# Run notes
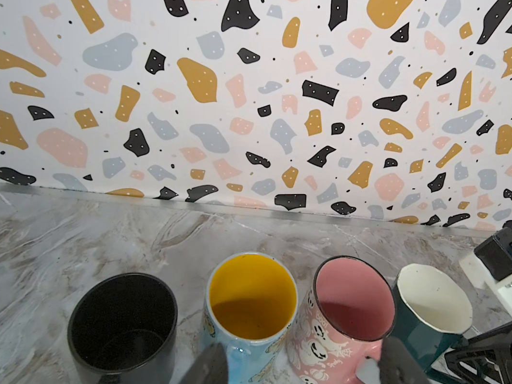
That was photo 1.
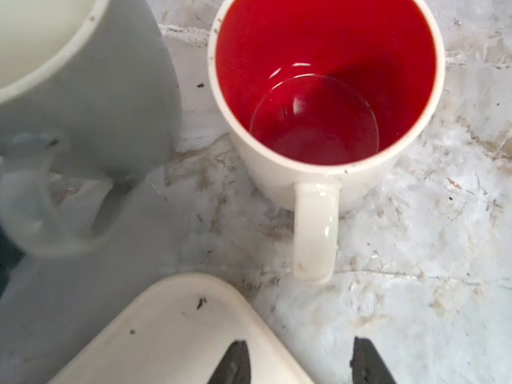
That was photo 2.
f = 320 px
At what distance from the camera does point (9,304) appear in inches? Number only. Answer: 7.4
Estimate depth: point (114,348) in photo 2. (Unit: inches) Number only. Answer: 6.8
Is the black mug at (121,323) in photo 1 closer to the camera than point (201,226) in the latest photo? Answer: No
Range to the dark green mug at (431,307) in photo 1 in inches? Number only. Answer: 14.2
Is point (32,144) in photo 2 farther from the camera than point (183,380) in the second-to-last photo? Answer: Yes
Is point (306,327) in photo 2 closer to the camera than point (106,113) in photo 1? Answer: Yes
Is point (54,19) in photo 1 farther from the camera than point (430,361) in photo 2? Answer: Yes
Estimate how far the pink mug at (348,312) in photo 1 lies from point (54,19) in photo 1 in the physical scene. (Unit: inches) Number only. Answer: 17.5
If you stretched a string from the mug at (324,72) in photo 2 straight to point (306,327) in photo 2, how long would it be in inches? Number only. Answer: 4.9
